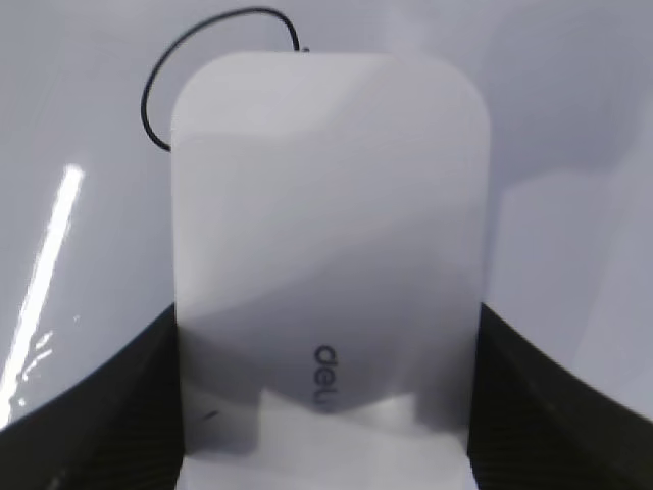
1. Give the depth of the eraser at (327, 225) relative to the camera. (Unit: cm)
10.0 cm
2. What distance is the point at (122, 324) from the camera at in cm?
20.7 cm
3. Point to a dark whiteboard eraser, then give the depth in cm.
No dark whiteboard eraser in view, so I can't say.
